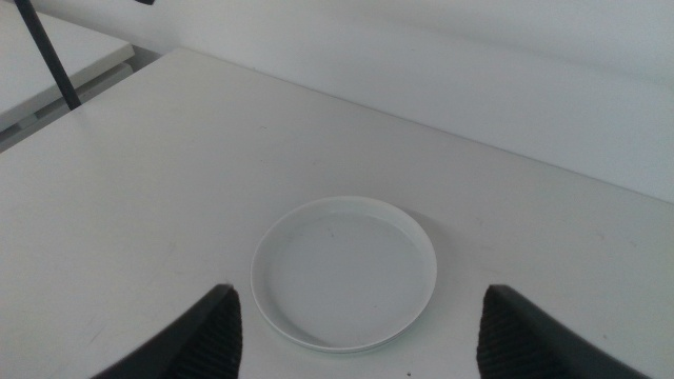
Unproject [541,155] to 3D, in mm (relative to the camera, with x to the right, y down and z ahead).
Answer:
(269, -44, 630)

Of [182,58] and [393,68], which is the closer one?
[393,68]

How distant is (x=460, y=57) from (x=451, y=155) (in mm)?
129

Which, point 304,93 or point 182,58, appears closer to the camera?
point 304,93

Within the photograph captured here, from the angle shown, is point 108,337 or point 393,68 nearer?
point 108,337

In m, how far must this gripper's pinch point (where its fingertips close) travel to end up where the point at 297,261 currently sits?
0.41

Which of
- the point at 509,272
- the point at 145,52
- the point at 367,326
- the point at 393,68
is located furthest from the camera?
the point at 145,52

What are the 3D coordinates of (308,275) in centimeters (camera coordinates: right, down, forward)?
(-3.1, 9.3, 51.1)

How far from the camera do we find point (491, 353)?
0.11 metres

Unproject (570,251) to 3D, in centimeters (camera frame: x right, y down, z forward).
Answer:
(25.7, 6.9, 52.8)

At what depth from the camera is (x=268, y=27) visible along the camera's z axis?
0.74 metres

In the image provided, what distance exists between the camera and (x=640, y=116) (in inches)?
20.90

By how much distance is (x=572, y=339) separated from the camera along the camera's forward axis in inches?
3.47

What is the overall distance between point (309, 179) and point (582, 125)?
0.34m

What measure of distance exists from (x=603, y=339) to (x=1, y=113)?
874 mm

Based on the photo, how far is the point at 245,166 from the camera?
2.106 feet

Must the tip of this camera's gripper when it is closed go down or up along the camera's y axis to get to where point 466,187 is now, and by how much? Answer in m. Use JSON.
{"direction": "up", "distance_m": 0.032}

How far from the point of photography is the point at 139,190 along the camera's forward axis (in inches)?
24.30

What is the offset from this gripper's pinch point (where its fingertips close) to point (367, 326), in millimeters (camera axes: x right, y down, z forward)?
(22, 103, 347)

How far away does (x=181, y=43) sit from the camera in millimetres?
881

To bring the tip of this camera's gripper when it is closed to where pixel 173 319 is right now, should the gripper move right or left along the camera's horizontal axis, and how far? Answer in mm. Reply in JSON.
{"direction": "left", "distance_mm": 172}

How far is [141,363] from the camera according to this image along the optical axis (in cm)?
7.9

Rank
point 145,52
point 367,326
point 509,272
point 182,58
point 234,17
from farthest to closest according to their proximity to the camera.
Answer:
point 145,52, point 182,58, point 234,17, point 509,272, point 367,326

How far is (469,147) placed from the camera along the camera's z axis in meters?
0.66

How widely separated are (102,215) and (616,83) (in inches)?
24.19

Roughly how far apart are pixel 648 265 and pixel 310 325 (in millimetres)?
363

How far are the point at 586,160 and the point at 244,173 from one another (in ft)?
1.43
